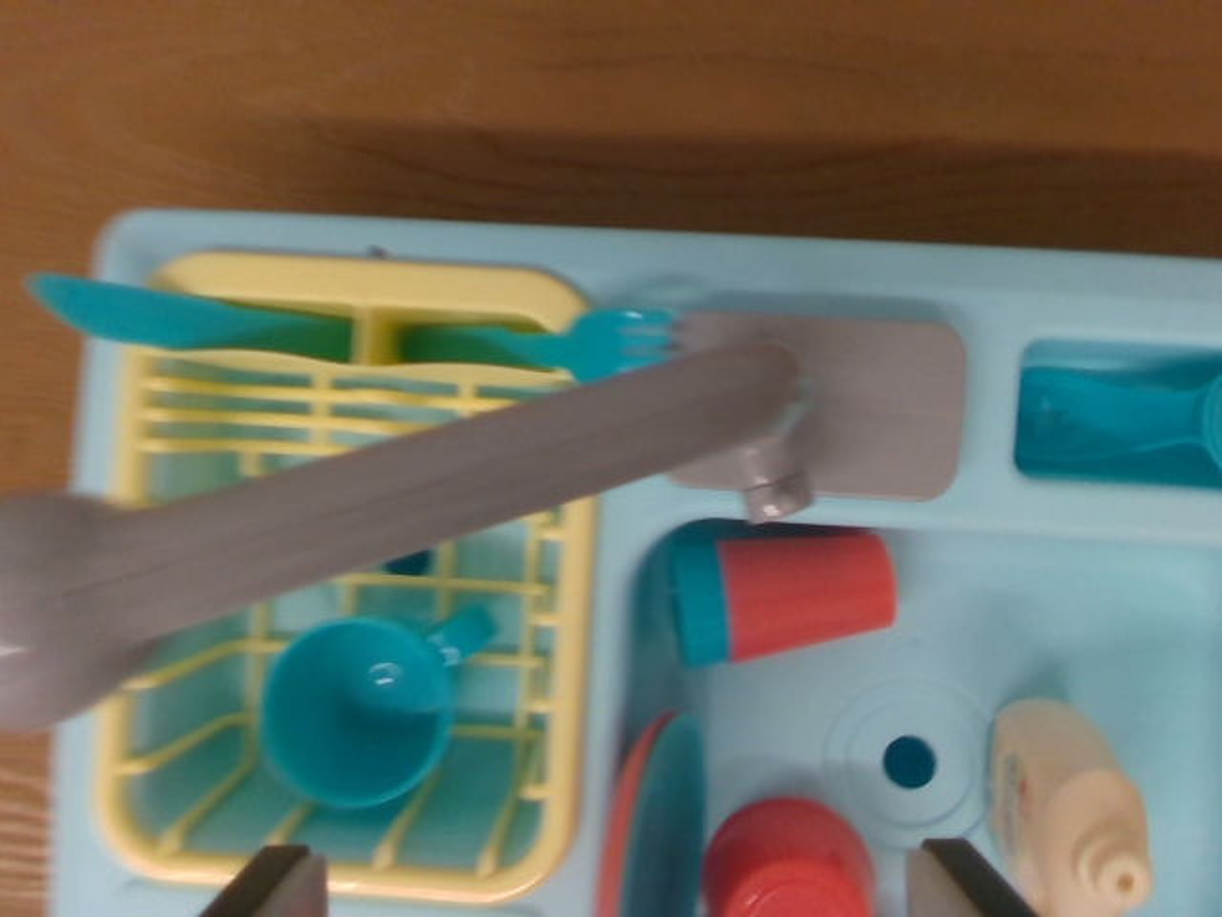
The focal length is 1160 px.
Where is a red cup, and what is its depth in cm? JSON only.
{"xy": [783, 858], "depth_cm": 36.4}
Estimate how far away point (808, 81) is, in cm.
43.4
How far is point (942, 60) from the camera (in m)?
0.430
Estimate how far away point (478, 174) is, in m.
0.442
